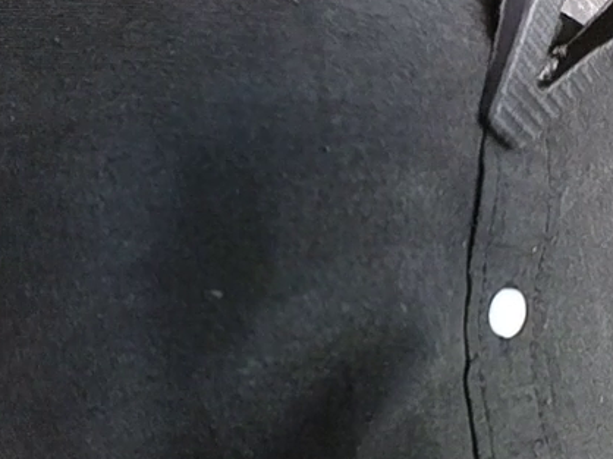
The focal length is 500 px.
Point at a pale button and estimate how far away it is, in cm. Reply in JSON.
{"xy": [506, 311], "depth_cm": 12.8}
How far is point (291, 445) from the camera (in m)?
0.100
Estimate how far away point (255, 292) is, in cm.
10.1
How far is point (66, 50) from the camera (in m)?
0.087
